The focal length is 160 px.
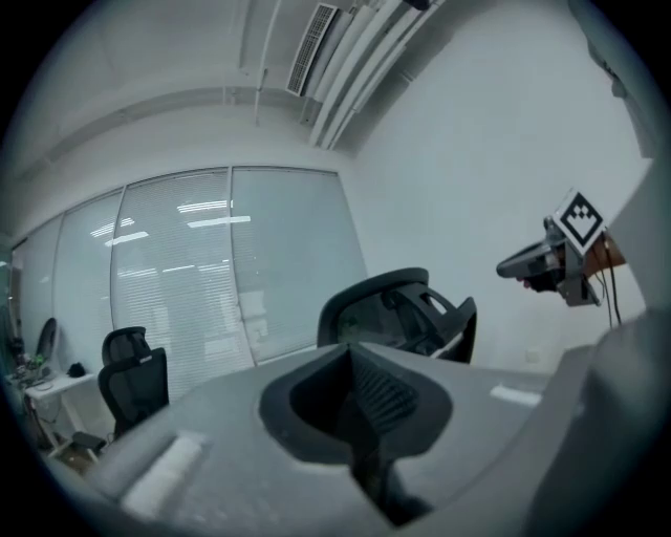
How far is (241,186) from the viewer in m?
1.385

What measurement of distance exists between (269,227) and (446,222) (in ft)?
5.369

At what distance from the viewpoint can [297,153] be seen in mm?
1808

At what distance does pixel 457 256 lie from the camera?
1.159m

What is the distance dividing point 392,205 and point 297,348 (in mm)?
1770

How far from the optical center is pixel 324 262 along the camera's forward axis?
168.5 cm

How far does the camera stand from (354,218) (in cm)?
200.4

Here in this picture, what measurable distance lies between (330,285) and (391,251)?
781 millimetres

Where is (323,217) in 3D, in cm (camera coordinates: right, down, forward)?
(-20.5, -58.9, 180.2)

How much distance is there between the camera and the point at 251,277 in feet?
4.239

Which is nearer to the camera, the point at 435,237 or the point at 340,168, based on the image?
the point at 435,237

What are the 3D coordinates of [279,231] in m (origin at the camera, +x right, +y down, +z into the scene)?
(-0.617, -0.367, 1.507)

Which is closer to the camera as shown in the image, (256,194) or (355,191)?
(256,194)

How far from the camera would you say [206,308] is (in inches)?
41.27

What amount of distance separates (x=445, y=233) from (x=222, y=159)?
238.7 centimetres

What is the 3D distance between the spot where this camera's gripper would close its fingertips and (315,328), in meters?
1.488

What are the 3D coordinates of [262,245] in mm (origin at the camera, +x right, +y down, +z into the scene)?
(-739, -206, 1396)

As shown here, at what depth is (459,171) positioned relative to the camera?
1.002 metres

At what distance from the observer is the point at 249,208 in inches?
54.77

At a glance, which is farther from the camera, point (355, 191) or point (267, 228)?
point (355, 191)

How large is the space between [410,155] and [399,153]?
0.470 feet

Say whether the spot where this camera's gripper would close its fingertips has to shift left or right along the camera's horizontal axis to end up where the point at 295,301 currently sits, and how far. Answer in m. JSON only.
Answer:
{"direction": "left", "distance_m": 0.440}

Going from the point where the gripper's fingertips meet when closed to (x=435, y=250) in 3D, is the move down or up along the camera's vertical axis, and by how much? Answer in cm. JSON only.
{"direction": "up", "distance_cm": 21.4}

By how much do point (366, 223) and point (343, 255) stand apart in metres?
0.578

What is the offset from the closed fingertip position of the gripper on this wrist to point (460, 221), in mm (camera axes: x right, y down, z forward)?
(974, -431, 982)
